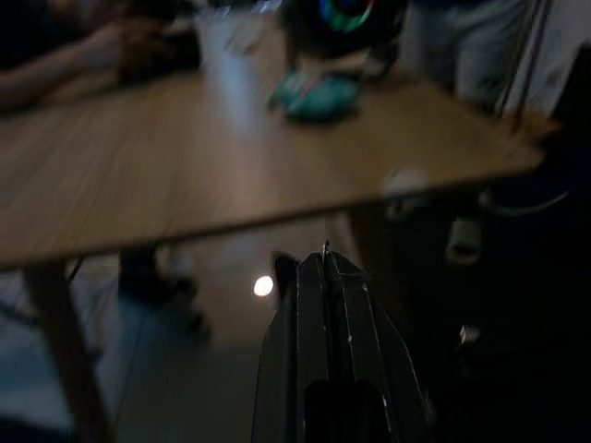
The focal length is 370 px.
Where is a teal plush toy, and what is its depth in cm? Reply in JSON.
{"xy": [308, 97], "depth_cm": 42.6}
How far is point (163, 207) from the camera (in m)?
0.326
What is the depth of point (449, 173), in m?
0.317
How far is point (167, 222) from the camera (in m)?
0.305
